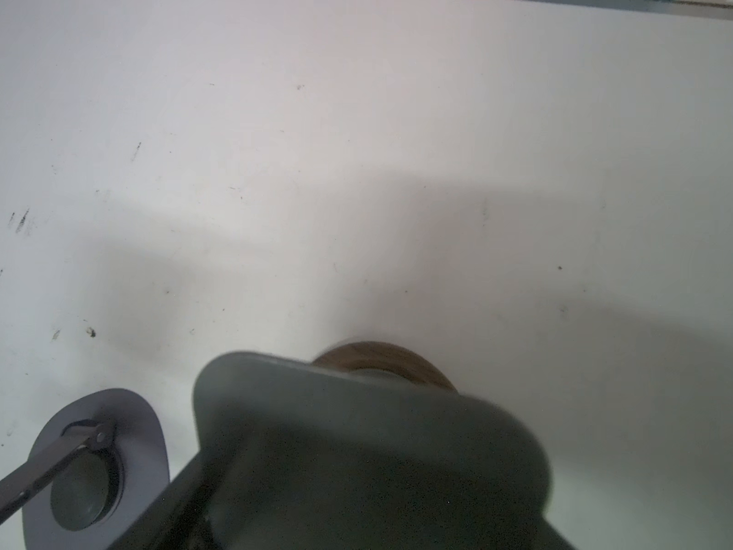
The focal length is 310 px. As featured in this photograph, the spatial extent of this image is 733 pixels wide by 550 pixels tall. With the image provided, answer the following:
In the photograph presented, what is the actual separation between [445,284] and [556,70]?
0.132 metres

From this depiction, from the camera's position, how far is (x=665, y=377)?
14.3cm

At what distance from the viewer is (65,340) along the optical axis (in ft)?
0.543

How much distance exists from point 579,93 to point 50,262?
32.6 cm

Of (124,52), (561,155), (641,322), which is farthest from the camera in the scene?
(124,52)

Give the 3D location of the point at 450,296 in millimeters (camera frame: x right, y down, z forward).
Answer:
(40, 10, 156)

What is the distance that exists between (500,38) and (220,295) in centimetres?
21.5

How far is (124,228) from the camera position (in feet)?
0.588

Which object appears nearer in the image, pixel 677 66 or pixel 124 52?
pixel 677 66

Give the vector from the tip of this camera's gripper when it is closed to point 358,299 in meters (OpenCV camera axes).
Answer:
(0.004, -0.037, 0.065)

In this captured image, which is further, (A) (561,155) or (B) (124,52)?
(B) (124,52)

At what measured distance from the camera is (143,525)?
58 mm

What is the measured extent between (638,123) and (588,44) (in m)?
0.052

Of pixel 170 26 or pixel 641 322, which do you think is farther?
pixel 170 26

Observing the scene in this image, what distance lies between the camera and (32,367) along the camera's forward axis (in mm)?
164

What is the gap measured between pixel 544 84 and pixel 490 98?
0.095 feet

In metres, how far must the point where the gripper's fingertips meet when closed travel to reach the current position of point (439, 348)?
0.073

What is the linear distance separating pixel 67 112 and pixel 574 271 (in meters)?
0.337

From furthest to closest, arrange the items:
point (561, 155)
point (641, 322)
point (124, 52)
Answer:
point (124, 52) > point (561, 155) > point (641, 322)

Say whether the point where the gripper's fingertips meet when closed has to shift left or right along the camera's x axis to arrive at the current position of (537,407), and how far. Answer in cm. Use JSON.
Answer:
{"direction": "right", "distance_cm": 8.3}

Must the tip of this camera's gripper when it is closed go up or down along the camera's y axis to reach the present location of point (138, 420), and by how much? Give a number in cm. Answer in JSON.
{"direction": "down", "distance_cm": 2.2}

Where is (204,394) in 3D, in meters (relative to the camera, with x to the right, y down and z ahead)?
(-0.033, 0.023, 0.060)

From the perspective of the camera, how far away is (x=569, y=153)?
0.553 ft

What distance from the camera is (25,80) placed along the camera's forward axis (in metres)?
0.215

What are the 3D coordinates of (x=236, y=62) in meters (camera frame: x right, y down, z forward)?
(-0.089, -0.135, 0.201)

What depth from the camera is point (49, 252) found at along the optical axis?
0.589 feet

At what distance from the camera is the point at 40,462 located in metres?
0.124
